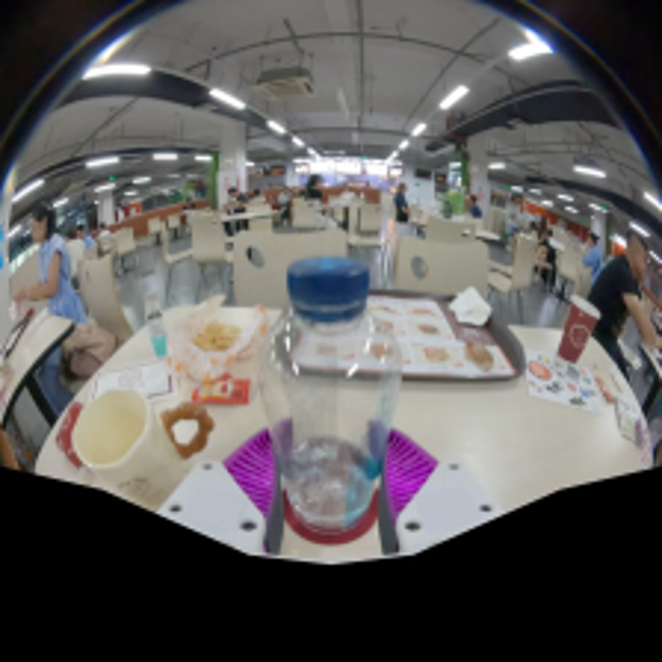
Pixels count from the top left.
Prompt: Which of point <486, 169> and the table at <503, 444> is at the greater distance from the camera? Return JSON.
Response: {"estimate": "point <486, 169>"}

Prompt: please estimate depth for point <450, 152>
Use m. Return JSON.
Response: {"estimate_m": 5.399}

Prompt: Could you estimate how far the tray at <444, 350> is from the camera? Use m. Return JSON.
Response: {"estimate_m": 0.394}

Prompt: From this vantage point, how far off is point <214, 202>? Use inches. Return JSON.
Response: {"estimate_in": 220.0}

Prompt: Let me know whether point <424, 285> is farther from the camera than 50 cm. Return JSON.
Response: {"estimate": true}

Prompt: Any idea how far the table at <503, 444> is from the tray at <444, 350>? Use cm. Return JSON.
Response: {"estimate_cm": 19.2}

